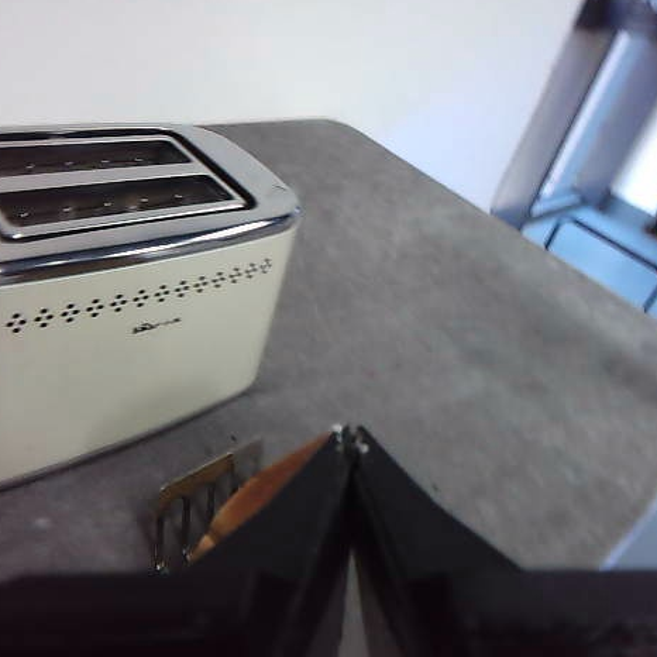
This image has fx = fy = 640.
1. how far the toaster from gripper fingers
roughly 25.1 centimetres
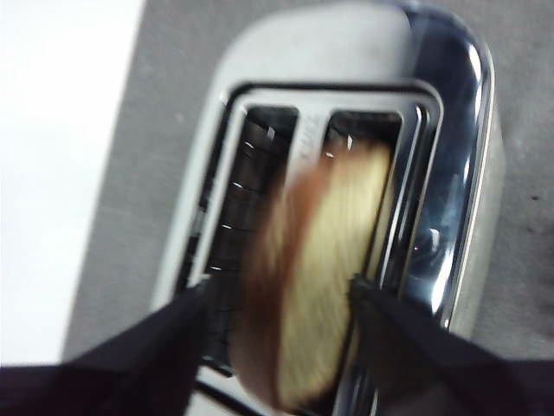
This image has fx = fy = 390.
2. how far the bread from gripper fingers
roughly 4.5 centimetres
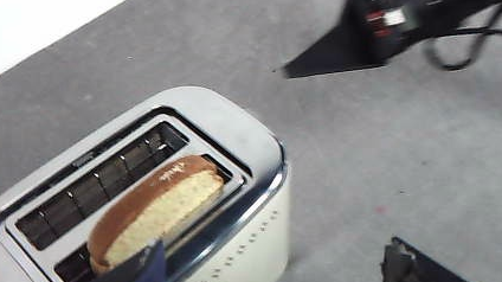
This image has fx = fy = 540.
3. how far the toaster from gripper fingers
roughly 31.2 centimetres
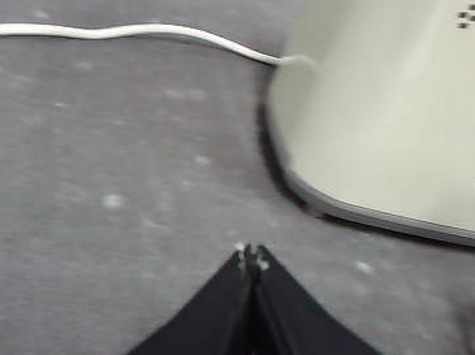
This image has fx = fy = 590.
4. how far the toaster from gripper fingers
roughly 21.0 centimetres
